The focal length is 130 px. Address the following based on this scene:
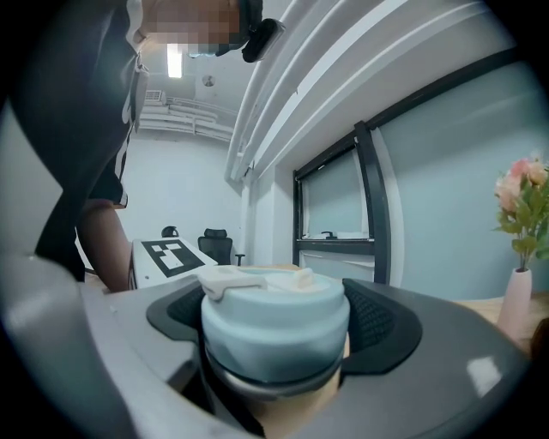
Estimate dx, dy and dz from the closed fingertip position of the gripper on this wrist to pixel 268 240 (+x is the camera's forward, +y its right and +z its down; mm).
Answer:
(1296, -79, 188)

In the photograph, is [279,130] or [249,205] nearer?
[279,130]

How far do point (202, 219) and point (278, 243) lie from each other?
4.576 feet

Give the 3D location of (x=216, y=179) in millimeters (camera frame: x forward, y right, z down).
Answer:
(2140, -1071, -692)

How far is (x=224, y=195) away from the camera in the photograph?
217.3 centimetres

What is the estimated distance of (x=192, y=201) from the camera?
1.911m

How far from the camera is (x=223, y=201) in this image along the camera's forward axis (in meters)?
2.150

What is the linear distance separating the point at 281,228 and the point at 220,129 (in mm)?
1956

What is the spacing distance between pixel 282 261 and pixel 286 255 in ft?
0.247

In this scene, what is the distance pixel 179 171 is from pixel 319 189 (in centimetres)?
223.9

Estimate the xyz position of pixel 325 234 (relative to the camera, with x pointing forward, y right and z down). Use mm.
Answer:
(1106, 432, 143)

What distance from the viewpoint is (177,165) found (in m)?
1.835

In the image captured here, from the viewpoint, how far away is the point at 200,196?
1979 mm

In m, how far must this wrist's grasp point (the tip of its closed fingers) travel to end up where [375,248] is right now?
0.803

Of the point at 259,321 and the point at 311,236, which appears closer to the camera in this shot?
the point at 259,321

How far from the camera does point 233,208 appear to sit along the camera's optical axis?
221.4cm

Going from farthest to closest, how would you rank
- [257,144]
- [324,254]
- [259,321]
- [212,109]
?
1. [212,109]
2. [257,144]
3. [324,254]
4. [259,321]

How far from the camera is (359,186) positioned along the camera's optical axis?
0.867 meters

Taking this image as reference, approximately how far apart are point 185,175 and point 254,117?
1584 mm

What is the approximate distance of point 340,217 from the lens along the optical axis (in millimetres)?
1024

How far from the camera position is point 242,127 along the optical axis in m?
1.088

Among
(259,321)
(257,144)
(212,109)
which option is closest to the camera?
(259,321)

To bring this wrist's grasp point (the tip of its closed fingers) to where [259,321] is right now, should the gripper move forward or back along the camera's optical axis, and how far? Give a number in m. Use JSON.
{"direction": "back", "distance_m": 0.048}

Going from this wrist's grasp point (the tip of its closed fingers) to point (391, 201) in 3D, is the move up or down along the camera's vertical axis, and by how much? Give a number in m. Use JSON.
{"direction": "up", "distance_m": 0.161}

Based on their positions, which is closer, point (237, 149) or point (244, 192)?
point (237, 149)

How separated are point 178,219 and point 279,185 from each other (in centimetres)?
166.4

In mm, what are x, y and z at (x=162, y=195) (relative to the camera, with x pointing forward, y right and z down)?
(1691, -1852, -380)
